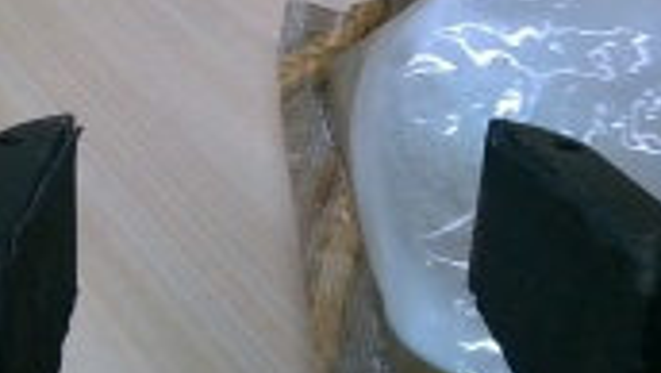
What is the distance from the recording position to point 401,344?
149 mm

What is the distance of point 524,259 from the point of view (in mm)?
94

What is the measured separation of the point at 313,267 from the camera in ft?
0.584

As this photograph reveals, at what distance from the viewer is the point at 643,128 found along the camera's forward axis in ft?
0.485

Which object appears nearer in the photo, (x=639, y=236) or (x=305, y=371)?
(x=639, y=236)

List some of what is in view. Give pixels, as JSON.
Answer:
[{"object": "clear packet", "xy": [609, 117]}]

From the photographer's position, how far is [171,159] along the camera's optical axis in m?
0.194

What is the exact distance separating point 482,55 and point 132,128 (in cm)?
8.7

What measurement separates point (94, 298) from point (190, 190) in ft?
0.106

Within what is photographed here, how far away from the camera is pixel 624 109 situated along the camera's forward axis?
0.149 meters

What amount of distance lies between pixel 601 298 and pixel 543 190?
14mm

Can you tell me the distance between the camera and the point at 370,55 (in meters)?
0.172

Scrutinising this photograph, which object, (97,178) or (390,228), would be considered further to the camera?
(97,178)

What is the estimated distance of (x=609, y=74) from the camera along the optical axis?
0.152 meters

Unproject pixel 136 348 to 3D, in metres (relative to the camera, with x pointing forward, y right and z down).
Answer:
(0.175, -0.041, 0.034)

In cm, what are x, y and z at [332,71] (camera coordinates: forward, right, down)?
(19.2, 0.0, -2.6)

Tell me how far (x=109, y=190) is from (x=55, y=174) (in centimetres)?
10.6

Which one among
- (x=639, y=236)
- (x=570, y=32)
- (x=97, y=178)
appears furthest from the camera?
(x=97, y=178)
